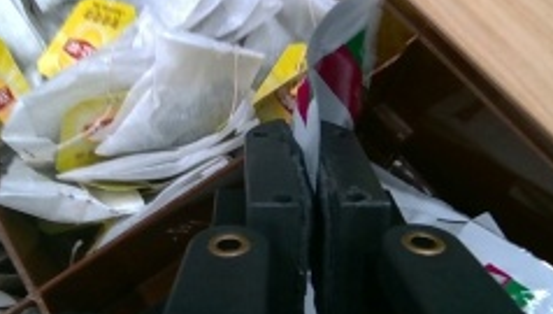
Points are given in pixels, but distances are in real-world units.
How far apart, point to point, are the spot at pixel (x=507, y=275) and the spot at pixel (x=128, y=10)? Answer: 13.4cm
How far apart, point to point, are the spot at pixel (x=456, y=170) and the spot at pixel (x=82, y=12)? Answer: 13.3cm
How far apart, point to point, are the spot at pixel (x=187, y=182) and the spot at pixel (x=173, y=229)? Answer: 1.4cm
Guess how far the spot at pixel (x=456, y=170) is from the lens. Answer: 16.8cm
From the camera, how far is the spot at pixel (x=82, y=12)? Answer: 15.9cm
